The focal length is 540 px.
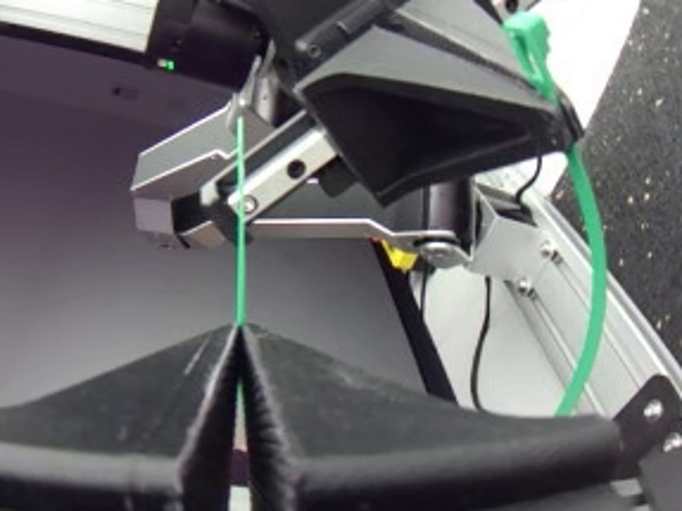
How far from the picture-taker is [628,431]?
0.316m

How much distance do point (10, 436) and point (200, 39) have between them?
21.7cm

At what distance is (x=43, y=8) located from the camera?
598 mm

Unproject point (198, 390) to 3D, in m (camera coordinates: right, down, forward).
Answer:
(-0.018, 0.018, 0.068)

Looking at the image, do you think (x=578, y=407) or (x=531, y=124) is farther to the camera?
(x=578, y=407)

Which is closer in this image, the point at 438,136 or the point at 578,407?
the point at 438,136

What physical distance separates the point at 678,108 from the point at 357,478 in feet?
1.397

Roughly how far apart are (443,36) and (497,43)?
2.0cm

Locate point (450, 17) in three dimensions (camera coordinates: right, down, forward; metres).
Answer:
(0.033, -0.065, 0.139)

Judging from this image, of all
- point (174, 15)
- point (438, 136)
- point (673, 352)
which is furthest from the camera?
point (673, 352)

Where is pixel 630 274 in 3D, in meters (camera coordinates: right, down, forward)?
(0.230, 0.021, 0.384)

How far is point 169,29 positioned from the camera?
0.712 ft

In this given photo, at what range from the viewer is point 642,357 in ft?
1.087

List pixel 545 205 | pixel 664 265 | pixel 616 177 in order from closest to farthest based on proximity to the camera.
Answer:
pixel 664 265 → pixel 616 177 → pixel 545 205

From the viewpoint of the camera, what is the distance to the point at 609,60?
444mm

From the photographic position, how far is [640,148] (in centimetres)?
38.9

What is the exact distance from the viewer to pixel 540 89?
0.339ft

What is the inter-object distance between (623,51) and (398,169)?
370 millimetres

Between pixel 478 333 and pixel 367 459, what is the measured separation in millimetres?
565

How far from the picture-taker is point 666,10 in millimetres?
360

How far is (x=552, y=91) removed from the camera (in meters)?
0.101

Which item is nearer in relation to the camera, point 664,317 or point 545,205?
point 664,317

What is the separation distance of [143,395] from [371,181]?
0.122 meters
